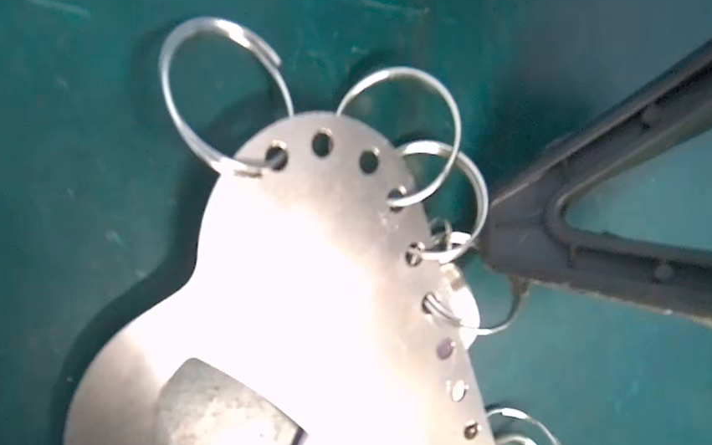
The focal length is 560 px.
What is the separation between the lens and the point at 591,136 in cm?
11.8

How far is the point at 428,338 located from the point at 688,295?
0.04 meters

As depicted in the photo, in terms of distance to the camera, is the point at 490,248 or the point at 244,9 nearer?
the point at 244,9

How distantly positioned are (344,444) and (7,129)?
79 mm

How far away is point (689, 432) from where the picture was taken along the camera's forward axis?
0.605 ft

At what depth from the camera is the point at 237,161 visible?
9.7 cm

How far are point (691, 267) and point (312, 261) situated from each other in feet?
0.21

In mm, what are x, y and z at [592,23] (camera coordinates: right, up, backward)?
(50, 38, -150)

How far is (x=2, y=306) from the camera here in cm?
7.6

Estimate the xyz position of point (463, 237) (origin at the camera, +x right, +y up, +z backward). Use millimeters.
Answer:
(21, -4, -126)

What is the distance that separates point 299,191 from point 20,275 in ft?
0.16

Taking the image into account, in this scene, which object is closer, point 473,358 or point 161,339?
point 161,339

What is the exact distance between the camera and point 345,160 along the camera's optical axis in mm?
108

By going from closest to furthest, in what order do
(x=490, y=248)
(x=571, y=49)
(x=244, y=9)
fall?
(x=244, y=9) < (x=490, y=248) < (x=571, y=49)

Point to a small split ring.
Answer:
[442,237]

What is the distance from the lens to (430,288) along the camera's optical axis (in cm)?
11.8

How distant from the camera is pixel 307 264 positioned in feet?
0.34

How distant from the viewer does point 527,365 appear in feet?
0.47
